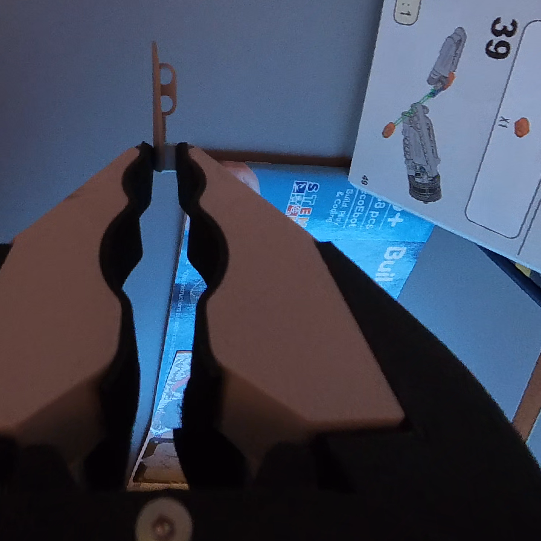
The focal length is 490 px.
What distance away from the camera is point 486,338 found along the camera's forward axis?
1.107ft

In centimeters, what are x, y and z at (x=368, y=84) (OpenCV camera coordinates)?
(3.8, -7.6, 20.0)

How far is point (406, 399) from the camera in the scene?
0.249 ft

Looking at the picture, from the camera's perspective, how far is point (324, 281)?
9.2 centimetres

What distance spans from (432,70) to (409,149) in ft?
0.103

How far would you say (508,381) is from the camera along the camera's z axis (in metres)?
0.373

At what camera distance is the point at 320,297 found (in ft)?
0.290

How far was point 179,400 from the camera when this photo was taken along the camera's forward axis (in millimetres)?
289

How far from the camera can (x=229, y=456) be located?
30.0 cm

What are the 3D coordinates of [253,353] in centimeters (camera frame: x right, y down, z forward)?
(-0.3, 1.2, 7.7)

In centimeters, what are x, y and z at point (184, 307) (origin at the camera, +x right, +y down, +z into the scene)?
(-4.5, 1.7, 24.8)

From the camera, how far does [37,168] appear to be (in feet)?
0.593

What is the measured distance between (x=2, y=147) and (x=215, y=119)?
8.7 centimetres

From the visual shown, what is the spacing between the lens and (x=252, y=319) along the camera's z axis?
8.3 centimetres
